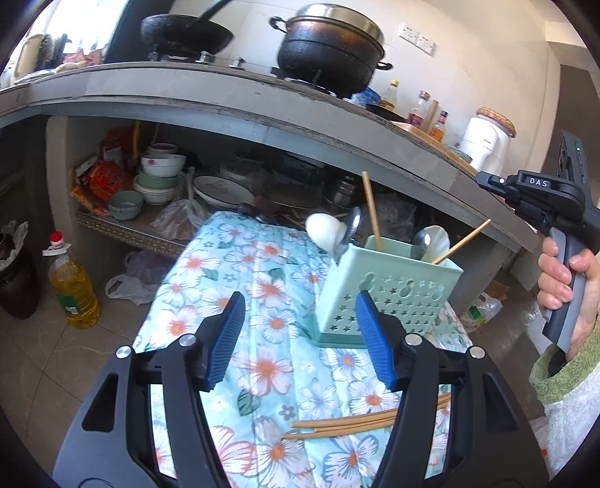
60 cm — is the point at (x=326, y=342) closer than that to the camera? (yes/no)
yes
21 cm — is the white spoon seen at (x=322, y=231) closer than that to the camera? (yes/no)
no
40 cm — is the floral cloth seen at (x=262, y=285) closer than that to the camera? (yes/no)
yes
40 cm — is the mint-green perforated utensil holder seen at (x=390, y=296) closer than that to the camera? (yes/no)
yes
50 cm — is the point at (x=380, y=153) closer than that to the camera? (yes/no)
yes
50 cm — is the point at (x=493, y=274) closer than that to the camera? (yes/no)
no
